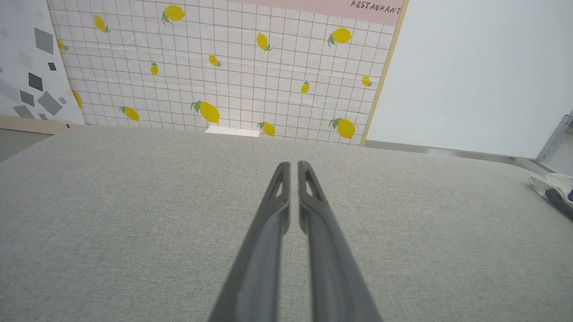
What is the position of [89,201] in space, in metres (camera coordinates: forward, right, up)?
(0.252, -0.229, -0.056)

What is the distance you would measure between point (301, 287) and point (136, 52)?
3.108ft

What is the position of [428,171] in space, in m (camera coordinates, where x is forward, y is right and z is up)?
(0.393, 0.258, -0.032)

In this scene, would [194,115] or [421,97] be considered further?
[421,97]

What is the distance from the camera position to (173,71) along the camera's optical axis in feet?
2.695

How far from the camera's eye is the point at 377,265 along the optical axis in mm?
217

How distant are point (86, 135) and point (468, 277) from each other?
0.588 meters

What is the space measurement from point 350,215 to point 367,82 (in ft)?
2.264

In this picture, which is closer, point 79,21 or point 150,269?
point 150,269

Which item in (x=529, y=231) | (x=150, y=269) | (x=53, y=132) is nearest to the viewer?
(x=150, y=269)

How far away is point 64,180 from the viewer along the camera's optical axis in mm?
278

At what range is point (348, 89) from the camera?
0.839 meters

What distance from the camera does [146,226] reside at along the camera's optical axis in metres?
0.230

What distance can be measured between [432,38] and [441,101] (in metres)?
0.294

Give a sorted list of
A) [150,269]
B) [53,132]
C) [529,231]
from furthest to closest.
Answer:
1. [53,132]
2. [529,231]
3. [150,269]

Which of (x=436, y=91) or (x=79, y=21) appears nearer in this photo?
(x=79, y=21)

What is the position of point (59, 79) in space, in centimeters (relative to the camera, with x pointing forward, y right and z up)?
(83.1, -88.8, 29.3)

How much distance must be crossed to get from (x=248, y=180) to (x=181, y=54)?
2.302 feet

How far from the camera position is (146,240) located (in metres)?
0.216

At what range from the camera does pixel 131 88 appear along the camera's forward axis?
0.857m

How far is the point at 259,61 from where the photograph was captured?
798 millimetres

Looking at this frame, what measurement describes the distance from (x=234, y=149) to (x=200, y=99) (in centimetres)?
59.0

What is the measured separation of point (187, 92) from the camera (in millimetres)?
862
